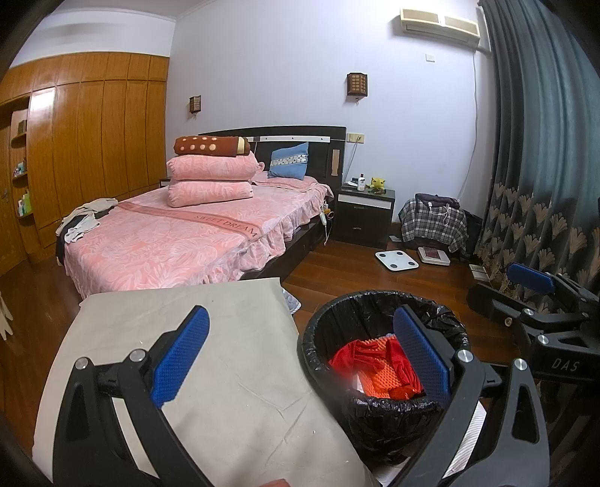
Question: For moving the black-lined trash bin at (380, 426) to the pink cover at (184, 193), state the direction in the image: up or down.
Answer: up

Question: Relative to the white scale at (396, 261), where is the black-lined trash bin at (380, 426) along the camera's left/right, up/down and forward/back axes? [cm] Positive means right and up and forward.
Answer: (-63.8, -15.5, -147.2)

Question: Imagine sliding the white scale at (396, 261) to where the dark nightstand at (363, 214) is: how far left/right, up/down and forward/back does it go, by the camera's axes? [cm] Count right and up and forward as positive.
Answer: (-23.7, 39.0, 15.8)

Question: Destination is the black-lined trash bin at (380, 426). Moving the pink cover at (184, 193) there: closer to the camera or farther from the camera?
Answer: closer

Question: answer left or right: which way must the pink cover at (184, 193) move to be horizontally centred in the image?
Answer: right

